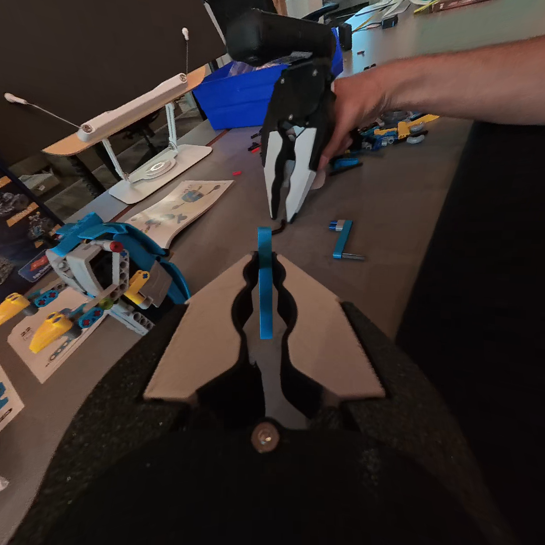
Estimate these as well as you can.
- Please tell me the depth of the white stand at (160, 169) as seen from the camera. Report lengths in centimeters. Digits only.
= 54.1
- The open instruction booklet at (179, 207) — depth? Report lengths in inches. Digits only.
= 16.1
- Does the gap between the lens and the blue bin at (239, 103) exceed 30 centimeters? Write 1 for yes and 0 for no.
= 1
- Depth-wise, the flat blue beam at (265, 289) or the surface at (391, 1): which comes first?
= flat blue beam at (265, 289)
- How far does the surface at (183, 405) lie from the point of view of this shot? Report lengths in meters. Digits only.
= 0.060
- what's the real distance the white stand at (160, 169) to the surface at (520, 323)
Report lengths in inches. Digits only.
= 24.1
